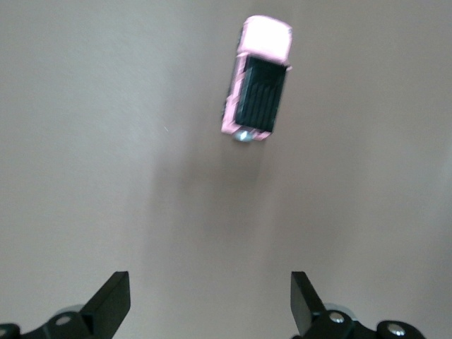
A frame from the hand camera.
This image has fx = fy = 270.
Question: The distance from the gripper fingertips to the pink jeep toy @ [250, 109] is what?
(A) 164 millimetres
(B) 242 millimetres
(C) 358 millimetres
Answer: A

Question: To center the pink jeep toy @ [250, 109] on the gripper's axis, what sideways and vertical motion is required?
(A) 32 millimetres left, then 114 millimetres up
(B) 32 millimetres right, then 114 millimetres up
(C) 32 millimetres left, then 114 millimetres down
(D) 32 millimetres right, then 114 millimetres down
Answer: B

